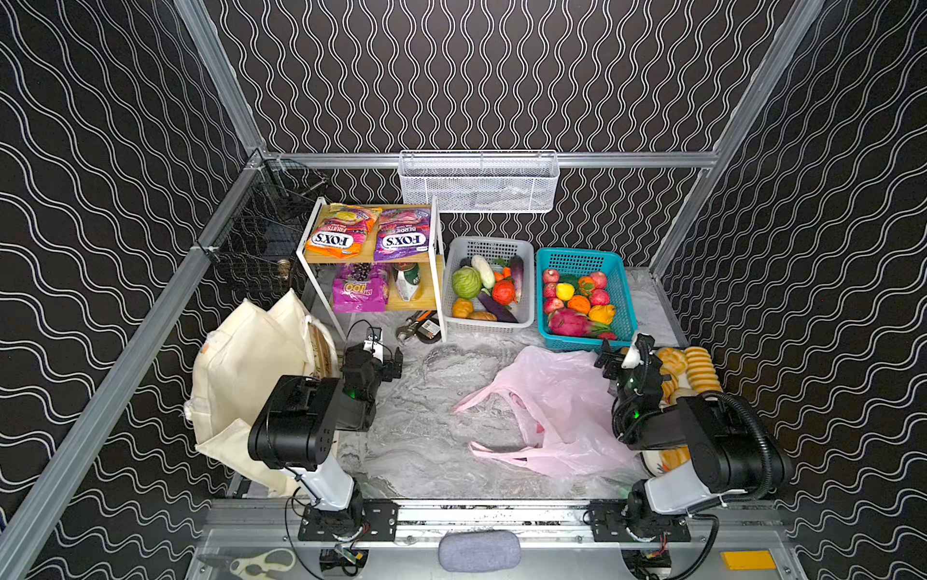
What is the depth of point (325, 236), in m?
0.795
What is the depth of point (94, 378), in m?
0.525
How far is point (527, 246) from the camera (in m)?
1.157
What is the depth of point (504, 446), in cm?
86.4
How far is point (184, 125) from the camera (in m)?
0.704
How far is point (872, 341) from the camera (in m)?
0.577
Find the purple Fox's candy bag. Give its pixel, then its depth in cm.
(400, 232), 79.6 cm
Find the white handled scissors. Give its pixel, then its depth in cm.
(282, 559), 71.4 cm
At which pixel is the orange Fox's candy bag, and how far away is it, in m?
(341, 233), 0.794 m
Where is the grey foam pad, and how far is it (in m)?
(475, 550), 0.702 m
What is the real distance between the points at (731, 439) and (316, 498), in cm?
62.7
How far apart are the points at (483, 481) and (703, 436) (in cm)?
48.5
